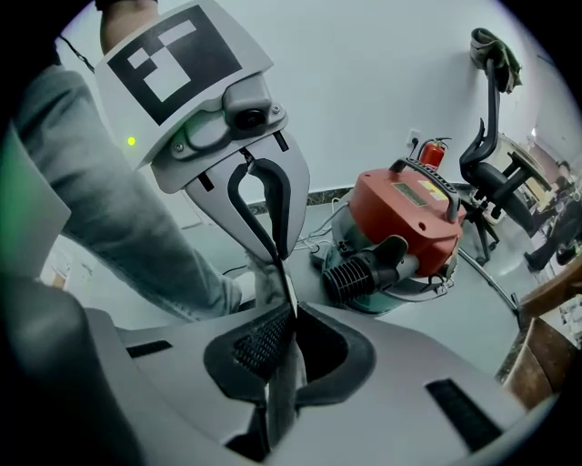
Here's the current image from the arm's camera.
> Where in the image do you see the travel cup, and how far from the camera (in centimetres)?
The camera can't see the travel cup from here.
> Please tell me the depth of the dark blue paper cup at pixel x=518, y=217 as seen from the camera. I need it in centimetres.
I don't see the dark blue paper cup anywhere in the frame.
